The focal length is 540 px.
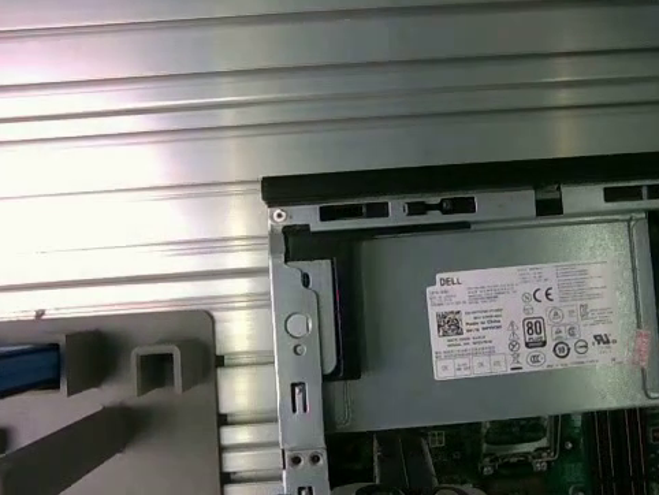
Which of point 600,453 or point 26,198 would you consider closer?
point 600,453

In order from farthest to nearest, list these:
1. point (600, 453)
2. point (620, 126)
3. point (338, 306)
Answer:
point (620, 126)
point (600, 453)
point (338, 306)

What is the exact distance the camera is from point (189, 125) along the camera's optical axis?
0.387m

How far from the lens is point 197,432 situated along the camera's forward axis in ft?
1.205

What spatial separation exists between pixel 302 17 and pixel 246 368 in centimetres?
25.1

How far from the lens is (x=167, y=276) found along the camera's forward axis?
38.1 cm

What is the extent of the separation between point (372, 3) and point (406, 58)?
0.047 metres

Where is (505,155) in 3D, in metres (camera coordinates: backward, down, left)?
(-0.376, -0.065, -0.125)

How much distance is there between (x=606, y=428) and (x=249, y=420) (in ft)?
0.778

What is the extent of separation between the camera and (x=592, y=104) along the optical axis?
1.232ft

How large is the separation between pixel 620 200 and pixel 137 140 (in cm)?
31.4

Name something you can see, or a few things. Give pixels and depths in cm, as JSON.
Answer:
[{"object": "grey fixture", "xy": [81, 466], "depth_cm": 31.3}]

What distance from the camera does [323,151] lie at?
38.2 cm

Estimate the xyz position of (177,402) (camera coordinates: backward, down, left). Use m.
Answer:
(-0.369, 0.104, 0.102)

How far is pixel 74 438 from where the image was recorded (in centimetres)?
30.7

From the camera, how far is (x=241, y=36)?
0.390m

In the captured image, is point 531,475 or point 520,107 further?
point 520,107

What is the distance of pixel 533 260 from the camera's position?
0.213 m
